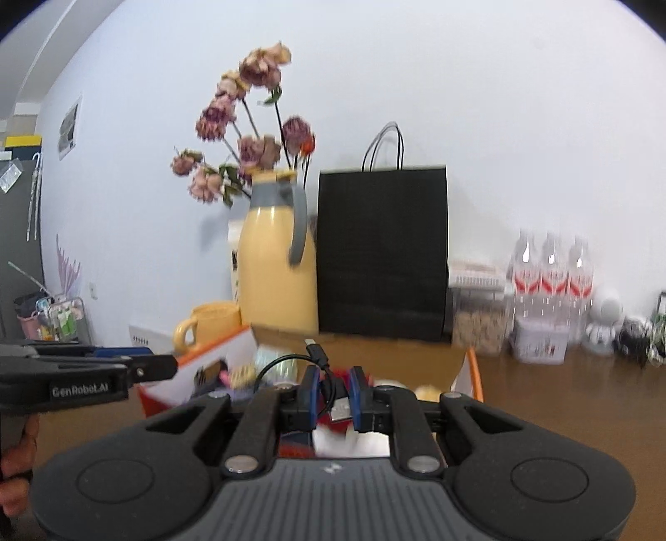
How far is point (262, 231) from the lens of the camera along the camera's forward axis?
483 mm

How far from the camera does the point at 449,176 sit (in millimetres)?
578

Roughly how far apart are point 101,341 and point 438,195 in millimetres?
1738

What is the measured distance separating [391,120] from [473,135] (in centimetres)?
18.2

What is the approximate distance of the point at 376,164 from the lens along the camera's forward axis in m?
0.628

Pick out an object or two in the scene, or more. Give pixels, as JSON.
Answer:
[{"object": "black USB cable", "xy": [330, 384]}]

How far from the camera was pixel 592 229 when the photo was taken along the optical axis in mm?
473

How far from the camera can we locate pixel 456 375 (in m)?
0.379

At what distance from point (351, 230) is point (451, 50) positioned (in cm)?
49.3

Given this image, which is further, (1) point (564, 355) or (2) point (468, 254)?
(2) point (468, 254)

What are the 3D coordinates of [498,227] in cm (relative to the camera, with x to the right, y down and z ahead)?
(33.9, -14.9, 56.3)

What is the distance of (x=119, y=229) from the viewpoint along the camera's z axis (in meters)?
1.055

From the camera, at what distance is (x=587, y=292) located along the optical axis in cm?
46.0

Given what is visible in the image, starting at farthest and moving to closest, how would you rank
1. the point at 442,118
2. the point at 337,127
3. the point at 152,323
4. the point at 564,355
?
1. the point at 152,323
2. the point at 337,127
3. the point at 442,118
4. the point at 564,355

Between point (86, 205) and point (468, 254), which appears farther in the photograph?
point (86, 205)

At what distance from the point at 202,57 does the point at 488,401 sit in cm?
120.2

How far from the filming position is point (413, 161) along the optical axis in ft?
1.964

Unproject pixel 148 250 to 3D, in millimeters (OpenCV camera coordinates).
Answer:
(-690, -184, 994)
